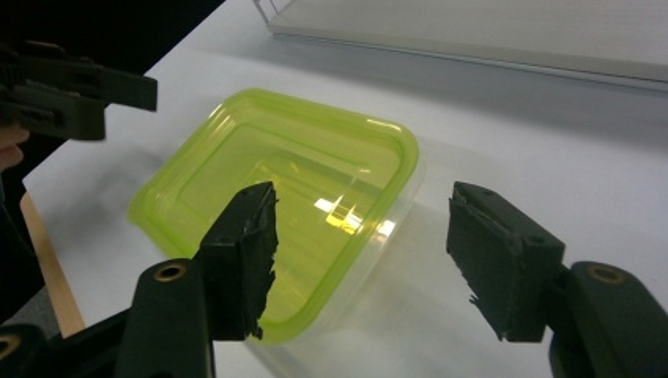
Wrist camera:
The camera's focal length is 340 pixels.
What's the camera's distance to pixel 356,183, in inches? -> Depth: 8.2 inches.
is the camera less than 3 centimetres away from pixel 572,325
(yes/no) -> no
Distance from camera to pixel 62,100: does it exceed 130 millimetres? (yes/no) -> yes
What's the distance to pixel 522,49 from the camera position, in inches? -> About 8.1 inches from the camera.
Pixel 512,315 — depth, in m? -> Estimated at 0.073 metres.
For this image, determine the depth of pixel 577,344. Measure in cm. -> About 6.3 centimetres.
